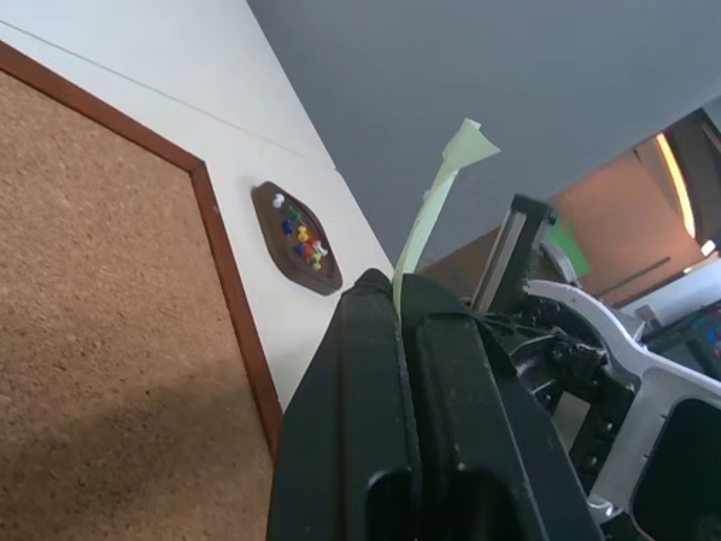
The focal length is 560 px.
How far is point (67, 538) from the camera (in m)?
0.15
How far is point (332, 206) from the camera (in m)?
0.63
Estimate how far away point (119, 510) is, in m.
0.17
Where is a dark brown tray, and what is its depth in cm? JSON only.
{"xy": [281, 243], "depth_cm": 39.1}
